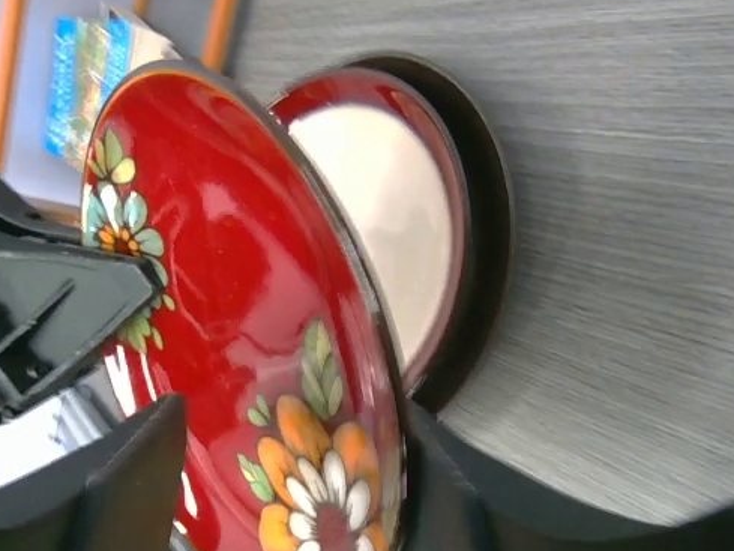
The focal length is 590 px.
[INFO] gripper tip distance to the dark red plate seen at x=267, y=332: 22 millimetres
